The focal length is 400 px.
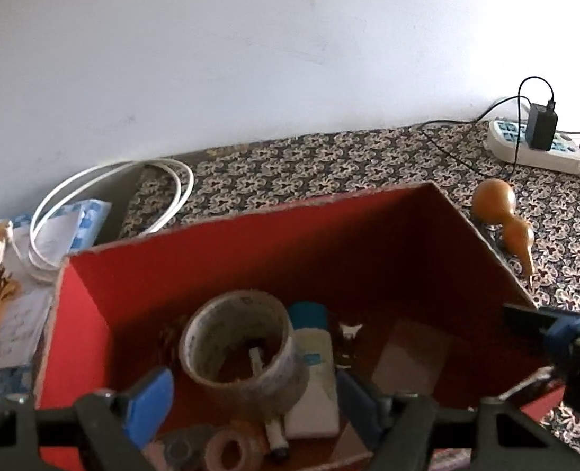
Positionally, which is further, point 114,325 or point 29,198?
point 29,198

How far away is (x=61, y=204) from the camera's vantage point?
56.0 cm

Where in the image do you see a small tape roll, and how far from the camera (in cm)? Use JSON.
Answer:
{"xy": [234, 451], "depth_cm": 25.0}

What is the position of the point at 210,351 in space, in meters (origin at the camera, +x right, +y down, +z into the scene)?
(-0.061, 0.089, 0.291)

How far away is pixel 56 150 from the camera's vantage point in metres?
0.57

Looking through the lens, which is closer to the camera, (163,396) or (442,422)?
(442,422)

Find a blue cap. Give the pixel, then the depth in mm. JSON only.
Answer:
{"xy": [309, 316], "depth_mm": 330}

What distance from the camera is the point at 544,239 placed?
1.367ft

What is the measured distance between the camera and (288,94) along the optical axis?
1.942ft

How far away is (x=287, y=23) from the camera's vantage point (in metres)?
0.52

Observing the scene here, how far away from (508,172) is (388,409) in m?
0.55

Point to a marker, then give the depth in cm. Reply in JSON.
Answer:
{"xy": [276, 435], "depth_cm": 25.7}

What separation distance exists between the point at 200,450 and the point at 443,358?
0.660 feet

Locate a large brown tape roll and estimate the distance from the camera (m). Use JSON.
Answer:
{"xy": [244, 345], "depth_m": 0.316}

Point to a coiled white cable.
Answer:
(112, 208)

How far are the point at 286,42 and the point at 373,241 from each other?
37.4 centimetres

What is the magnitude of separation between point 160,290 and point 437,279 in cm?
22.3

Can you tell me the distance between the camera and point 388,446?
7.1 centimetres

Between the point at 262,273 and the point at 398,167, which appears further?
the point at 398,167

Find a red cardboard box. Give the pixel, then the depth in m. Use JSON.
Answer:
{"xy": [250, 250], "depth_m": 0.293}

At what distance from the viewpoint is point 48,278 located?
1.382 ft

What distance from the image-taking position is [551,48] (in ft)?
1.86

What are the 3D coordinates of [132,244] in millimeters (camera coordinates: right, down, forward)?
(-110, 5, 263)
